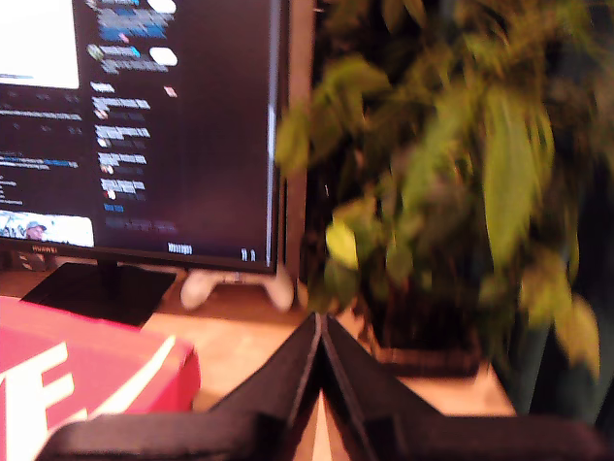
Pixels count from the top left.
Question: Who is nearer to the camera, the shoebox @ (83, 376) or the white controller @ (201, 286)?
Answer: the shoebox

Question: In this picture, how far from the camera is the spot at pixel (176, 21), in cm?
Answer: 42.2 centimetres

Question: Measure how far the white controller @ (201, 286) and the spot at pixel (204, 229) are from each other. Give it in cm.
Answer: 15.5 centimetres

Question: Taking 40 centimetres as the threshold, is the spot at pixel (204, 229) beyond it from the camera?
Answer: yes

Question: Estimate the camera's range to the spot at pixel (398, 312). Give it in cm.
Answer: 54.9 centimetres

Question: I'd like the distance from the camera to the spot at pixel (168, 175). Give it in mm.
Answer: 476 millimetres

